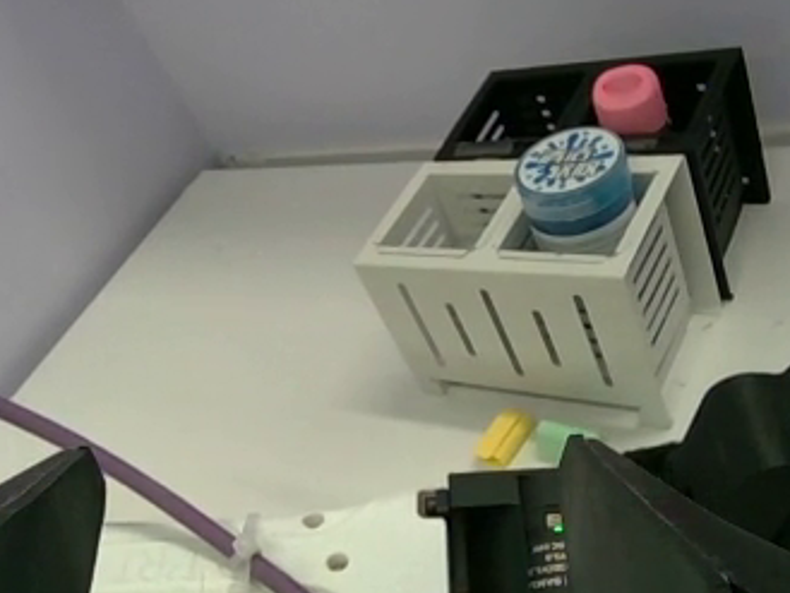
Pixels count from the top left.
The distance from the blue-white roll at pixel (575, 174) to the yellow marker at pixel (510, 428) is 7 inches.
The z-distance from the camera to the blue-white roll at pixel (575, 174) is 21 inches.
